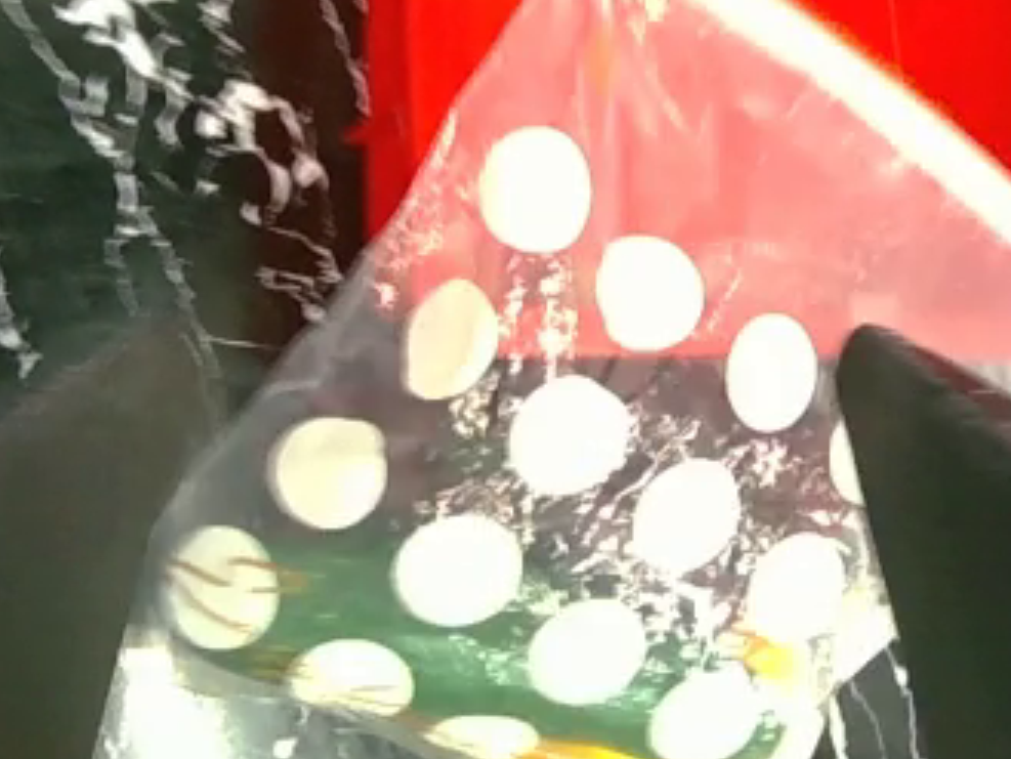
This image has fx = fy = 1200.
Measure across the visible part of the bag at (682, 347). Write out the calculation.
Real span ≈ 22.7 cm
Endpoints: (387, 734), (889, 77)
Span in pixels = √((889 − 387)² + (734 − 77)²) = 827 px
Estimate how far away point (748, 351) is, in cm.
30.6
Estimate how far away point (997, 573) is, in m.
0.101
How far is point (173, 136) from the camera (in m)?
0.373
